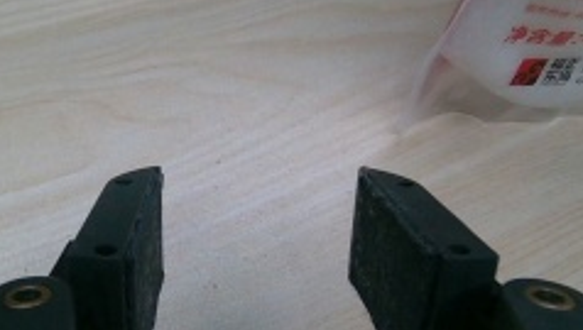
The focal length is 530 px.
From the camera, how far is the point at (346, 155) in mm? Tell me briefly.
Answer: 166 millimetres or so.
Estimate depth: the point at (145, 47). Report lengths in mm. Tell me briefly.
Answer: Roughly 177 millimetres.
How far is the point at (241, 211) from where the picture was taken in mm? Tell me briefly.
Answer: Somewhere near 148 millimetres.
